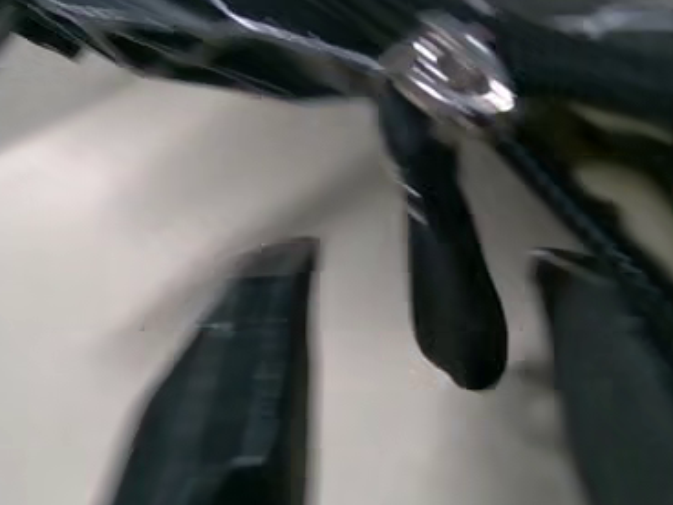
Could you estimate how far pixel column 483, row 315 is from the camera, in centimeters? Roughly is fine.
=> 10 cm from the camera.
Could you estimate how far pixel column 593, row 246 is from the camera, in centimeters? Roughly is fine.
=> 9 cm from the camera.
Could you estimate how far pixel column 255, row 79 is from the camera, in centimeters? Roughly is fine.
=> 10 cm from the camera.
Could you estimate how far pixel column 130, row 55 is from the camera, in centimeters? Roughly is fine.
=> 10 cm from the camera.
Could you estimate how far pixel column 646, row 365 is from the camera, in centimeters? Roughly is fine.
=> 7 cm from the camera.
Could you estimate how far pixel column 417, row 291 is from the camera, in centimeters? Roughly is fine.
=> 10 cm from the camera.
